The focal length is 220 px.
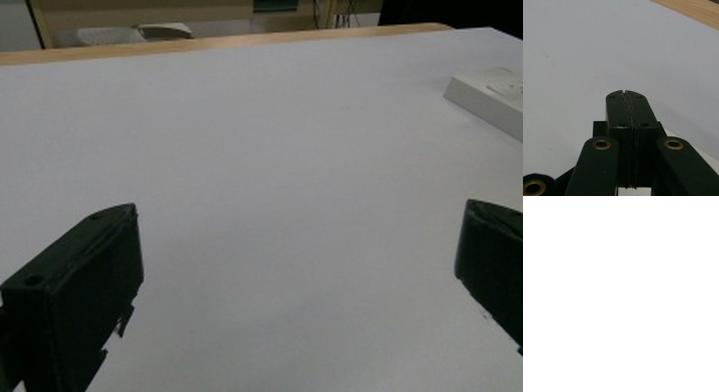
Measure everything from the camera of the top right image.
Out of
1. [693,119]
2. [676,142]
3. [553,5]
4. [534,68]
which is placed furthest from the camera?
[553,5]

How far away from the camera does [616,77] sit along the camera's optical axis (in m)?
0.230

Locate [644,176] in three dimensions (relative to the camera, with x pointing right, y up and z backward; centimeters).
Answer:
(0.8, -2.8, -8.0)

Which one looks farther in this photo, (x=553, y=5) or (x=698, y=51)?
(x=553, y=5)

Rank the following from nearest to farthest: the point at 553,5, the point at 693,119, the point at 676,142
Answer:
1. the point at 676,142
2. the point at 693,119
3. the point at 553,5

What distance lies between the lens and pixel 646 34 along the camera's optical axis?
0.900 feet

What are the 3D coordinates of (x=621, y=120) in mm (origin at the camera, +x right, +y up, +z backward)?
(0, -8, -82)

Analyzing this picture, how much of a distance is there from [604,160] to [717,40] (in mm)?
258

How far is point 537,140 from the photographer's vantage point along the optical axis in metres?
0.182

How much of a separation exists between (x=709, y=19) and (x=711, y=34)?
7.0cm

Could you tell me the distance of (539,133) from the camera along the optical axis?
18.6 centimetres

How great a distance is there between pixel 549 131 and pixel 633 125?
0.128m

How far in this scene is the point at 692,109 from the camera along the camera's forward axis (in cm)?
21.1

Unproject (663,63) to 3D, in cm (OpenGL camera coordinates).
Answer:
(4.7, 3.9, -24.6)

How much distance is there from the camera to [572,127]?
19.2 cm

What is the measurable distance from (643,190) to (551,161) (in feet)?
0.258

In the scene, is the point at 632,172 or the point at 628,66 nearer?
the point at 632,172

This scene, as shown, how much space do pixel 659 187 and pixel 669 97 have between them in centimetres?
15.2

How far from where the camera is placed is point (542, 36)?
26.3cm

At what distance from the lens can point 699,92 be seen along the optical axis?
0.737ft

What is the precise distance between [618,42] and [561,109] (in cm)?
11.1

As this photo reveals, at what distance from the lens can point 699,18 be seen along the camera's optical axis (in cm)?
33.4

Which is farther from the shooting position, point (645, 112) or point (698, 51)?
point (698, 51)
